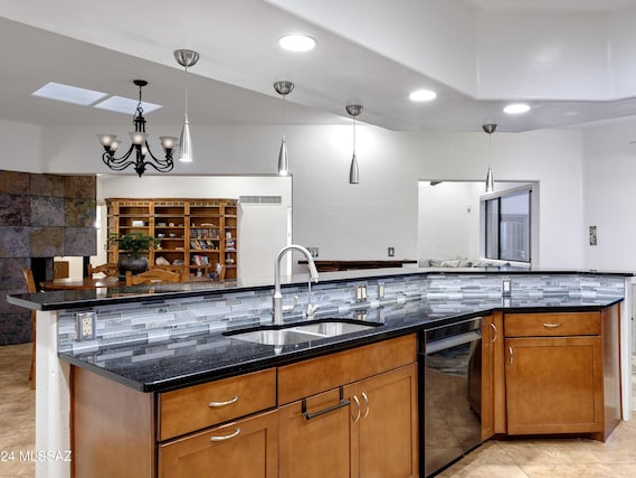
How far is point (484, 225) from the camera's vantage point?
8338mm

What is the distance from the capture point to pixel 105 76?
4.24m

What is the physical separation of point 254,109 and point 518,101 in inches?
113

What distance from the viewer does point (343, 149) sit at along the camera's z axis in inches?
230

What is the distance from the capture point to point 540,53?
304 centimetres

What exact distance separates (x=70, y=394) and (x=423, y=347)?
1.58 m

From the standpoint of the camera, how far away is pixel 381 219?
5.88m

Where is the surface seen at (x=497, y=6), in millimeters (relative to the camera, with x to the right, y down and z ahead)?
(1070, -1381, 2936)

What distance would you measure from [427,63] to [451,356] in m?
1.57

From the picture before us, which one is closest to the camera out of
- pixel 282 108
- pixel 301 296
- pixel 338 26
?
pixel 338 26

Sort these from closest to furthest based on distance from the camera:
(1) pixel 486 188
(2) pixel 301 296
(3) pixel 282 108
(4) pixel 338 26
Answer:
(4) pixel 338 26
(2) pixel 301 296
(1) pixel 486 188
(3) pixel 282 108

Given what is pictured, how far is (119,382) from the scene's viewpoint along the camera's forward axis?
1.57 m

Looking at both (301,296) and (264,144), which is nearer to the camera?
(301,296)

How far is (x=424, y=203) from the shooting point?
9.14 metres

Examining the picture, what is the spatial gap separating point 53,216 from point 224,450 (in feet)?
19.1

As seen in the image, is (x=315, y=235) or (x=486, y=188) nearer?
(x=486, y=188)

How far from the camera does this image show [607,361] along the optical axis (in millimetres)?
3115

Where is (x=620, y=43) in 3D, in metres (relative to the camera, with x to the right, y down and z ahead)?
(1.85, -1.19, 2.99)

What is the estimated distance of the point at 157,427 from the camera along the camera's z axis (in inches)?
57.9

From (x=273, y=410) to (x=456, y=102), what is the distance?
230 centimetres

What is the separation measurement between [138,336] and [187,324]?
0.75ft

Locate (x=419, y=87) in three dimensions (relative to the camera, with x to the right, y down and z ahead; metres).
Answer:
(0.59, -0.87, 2.87)

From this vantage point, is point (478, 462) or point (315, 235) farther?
point (315, 235)
